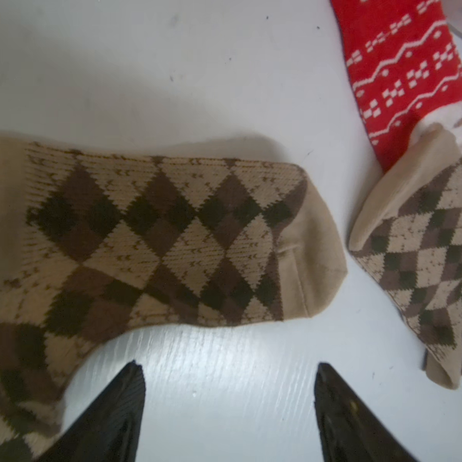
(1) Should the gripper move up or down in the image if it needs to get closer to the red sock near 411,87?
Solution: up
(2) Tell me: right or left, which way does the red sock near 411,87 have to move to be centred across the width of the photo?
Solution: left
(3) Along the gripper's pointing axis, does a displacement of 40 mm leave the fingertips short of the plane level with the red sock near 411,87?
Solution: yes
